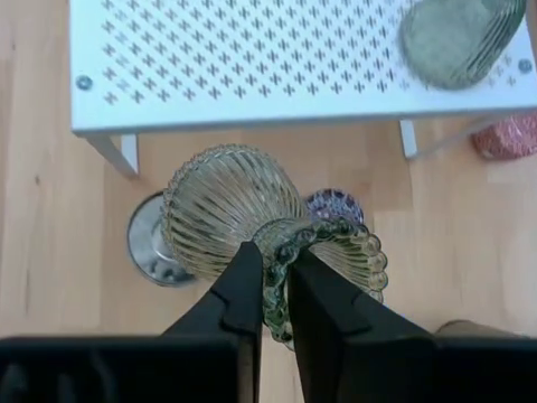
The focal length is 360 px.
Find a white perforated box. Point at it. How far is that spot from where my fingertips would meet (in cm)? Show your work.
Where the fingertips would meet: at (277, 262), depth ≈ 10.9 cm
White perforated box: at (185, 63), depth ≈ 23.1 cm
Forward = object depth - fingertip depth = 23.1 - 10.9 = 12.2 cm
Right of the fingertips ≈ -4.7 cm
Down from the fingertips ≈ -10.6 cm
Straight-line distance = √(forward² + right² + down²) = √(12.2² + (-4.7)² + (-10.6)²) = 16.8 cm
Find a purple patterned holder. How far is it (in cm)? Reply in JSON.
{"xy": [331, 203], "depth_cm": 34.5}
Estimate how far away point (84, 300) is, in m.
0.347
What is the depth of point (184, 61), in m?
0.231
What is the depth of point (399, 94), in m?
0.243
